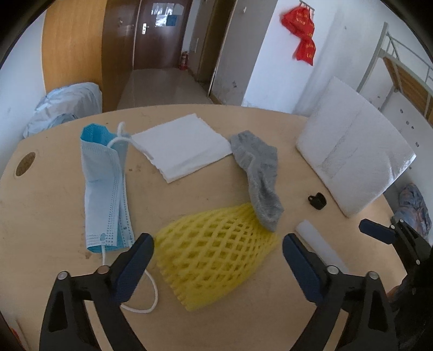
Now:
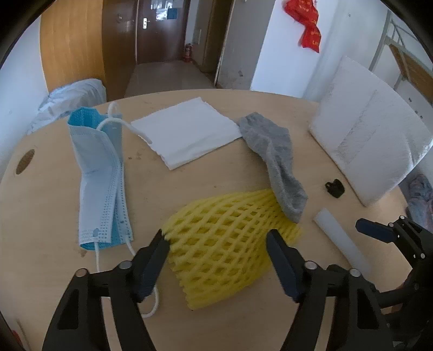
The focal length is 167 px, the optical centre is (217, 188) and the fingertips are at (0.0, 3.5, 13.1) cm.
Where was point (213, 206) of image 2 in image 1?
[205, 220]
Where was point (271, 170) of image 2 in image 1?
[250, 184]
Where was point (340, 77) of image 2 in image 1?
[326, 98]
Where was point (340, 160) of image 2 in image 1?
[324, 175]
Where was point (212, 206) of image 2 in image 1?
[204, 220]
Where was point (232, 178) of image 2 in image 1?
[222, 191]
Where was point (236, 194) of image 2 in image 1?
[225, 209]
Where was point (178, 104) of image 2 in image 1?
[175, 119]
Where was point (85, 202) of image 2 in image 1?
[91, 209]
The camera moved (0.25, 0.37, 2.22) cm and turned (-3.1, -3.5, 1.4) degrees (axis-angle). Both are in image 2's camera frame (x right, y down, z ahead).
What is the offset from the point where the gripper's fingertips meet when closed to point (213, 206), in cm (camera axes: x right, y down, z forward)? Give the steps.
Match in image 1: (205, 220)
Lens distortion: small
Without the rotation = (205, 220) rotated by (3.1, 3.5, -1.4) degrees = (216, 211)
Shift in y = 211 − 206 = 5 px, too small to triangulate
Estimated depth ≈ 11.5 cm
Right of the camera = (x − centre x) × depth ÷ focal length = (213 − 217) × 11.5 ÷ 167 = -0.3 cm
Down from the camera = (y − centre y) × depth ÷ focal length = (206 − 188) × 11.5 ÷ 167 = 1.2 cm
Offset = (right, down, depth) − fingertips = (-0.3, 1.2, 11.5) − (0.0, 3.5, 13.1) = (-0.3, -2.3, -1.6) cm
Between the fingers? no
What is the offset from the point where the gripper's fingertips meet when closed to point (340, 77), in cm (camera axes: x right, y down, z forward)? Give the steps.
Match in image 1: (326, 98)
Lens distortion: too large to triangulate
Estimated depth ≈ 14.8 cm
Right of the camera ≈ 17.5 cm
Down from the camera ≈ -15.9 cm
Offset = (right, down, depth) − fingertips = (17.5, -15.9, 14.8) − (0.0, 3.5, 13.1) = (17.5, -19.4, 1.7) cm
Between the fingers? no
